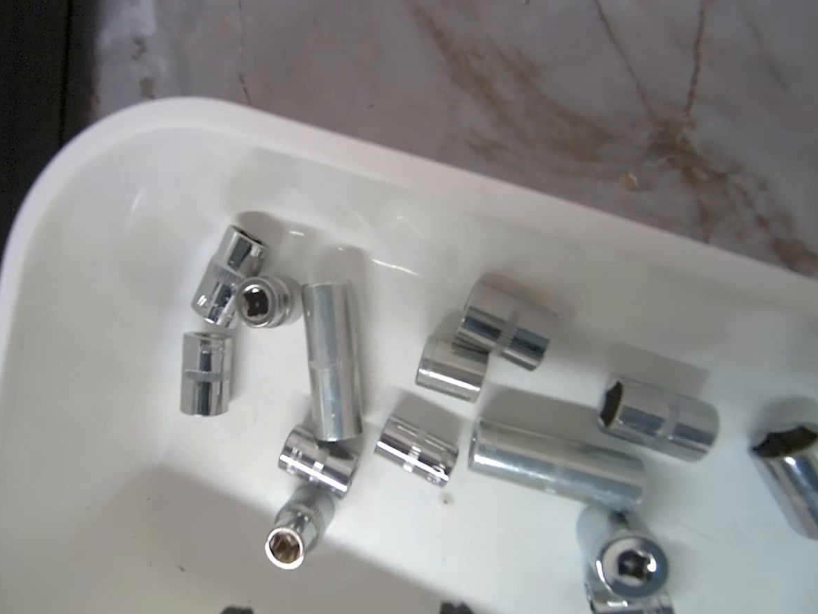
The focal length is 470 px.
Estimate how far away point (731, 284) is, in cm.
8.0
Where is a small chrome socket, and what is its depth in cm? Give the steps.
Position in the image: (671, 423)
Endpoints: (650, 448), (667, 390)
Apparent size = sqrt((667 - 650)^2 + (448 - 390)^2) = 60 px
Real size: about 1.6 cm
Distance = focal length * real size / apparent size = 470 * 1.6 / 60 = 12.5 cm
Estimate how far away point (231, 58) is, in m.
0.161
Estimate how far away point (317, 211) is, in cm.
14.7
